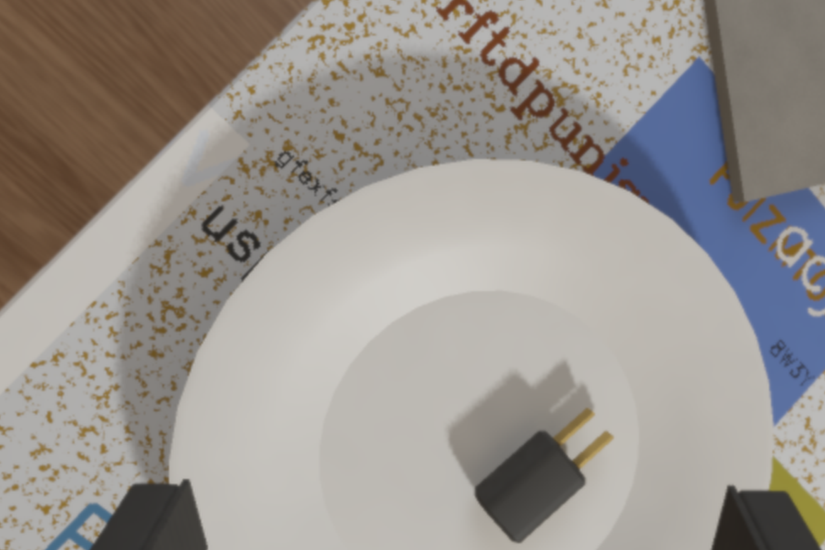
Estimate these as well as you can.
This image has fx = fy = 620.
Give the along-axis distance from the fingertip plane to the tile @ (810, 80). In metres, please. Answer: 0.195 m
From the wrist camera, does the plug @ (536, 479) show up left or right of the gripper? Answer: Right
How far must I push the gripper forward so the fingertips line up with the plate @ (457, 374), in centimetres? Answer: 12.8 cm
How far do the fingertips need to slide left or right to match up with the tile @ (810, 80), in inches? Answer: 5.5 in to the right
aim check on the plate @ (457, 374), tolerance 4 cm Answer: No
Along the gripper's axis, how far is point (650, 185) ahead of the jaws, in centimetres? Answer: 17.4 cm
